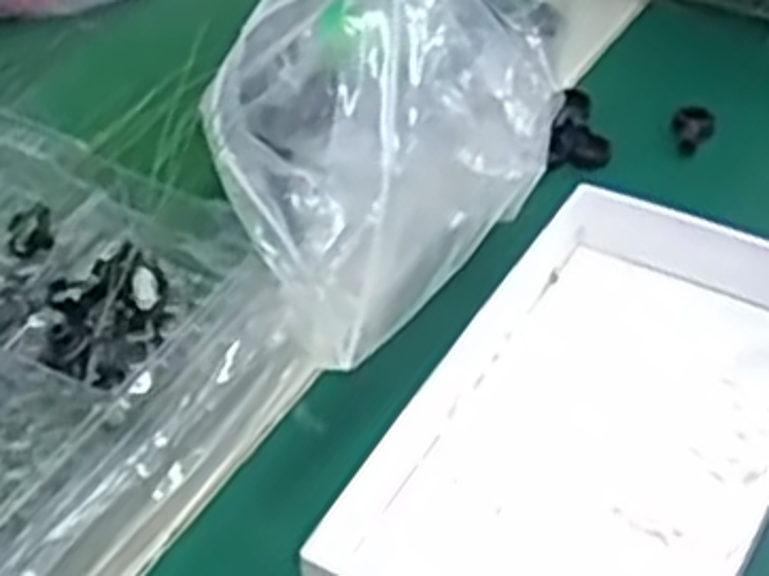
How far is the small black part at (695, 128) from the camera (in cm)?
51.1
